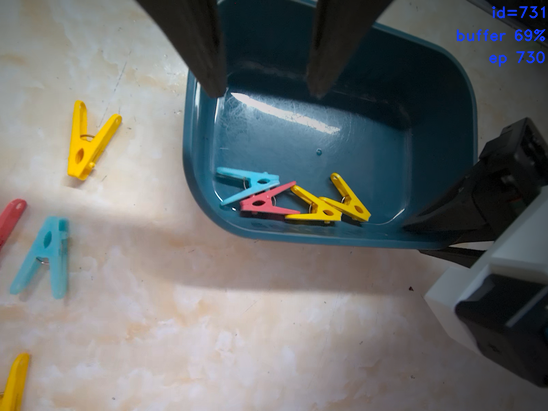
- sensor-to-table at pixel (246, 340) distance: 21.0 cm.
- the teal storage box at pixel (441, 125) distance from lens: 23.6 cm.
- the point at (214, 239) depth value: 20.8 cm.
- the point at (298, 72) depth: 22.9 cm.
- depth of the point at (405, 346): 25.6 cm.
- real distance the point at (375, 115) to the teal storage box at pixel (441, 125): 6.4 cm.
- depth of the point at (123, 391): 18.3 cm.
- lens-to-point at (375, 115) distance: 25.5 cm.
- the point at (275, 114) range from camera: 22.5 cm.
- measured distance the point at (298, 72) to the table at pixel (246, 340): 24.4 cm.
